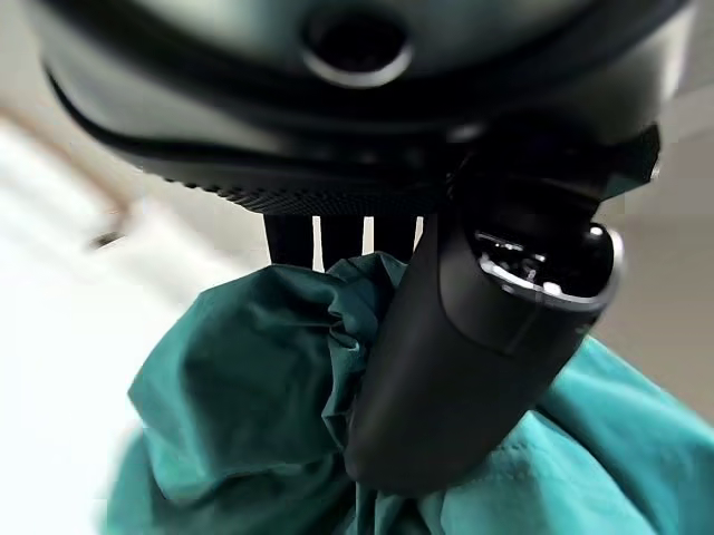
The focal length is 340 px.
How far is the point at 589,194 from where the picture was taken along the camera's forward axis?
0.200 feet

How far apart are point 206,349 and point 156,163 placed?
0.050 meters

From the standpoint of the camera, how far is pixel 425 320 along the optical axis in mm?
66

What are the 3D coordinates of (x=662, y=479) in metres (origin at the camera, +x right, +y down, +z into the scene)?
(0.076, 0.052, 0.088)

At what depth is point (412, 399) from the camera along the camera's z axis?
72mm

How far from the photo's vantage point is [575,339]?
61mm

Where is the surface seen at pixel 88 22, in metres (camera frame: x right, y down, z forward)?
(-0.037, -0.034, 0.043)

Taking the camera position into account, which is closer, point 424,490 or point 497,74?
point 497,74

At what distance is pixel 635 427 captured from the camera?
3.67 inches

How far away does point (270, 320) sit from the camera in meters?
0.094

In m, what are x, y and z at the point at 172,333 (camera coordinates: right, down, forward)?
(-0.058, 0.015, 0.098)

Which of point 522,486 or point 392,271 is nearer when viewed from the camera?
point 522,486

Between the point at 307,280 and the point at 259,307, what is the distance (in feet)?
0.049

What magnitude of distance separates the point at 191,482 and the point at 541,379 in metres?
0.093

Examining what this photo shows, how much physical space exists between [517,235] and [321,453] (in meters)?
0.077

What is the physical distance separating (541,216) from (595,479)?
0.068 meters

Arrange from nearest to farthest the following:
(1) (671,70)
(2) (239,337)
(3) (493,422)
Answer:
(1) (671,70), (3) (493,422), (2) (239,337)

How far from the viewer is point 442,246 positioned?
0.207 ft

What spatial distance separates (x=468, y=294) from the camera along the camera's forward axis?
59mm

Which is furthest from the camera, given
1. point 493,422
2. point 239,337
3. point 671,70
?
point 239,337

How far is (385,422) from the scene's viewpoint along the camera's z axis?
0.077 meters

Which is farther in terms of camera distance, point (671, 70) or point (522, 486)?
point (522, 486)
